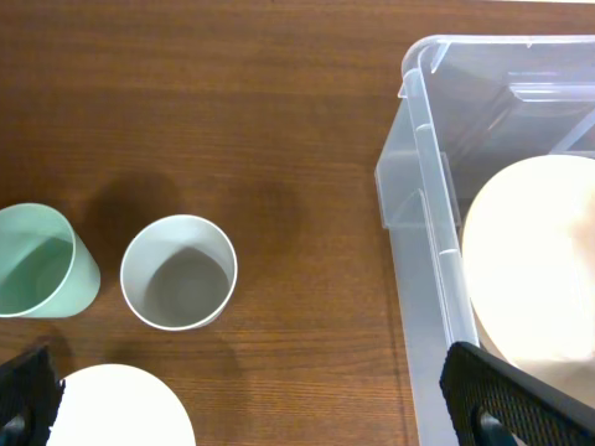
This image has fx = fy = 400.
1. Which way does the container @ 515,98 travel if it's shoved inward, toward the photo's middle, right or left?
left
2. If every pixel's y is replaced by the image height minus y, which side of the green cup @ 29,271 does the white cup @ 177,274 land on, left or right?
right
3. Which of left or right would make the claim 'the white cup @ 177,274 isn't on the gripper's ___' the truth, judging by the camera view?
right
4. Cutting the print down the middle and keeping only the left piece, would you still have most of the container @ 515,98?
no
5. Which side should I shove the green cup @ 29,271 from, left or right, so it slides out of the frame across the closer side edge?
right
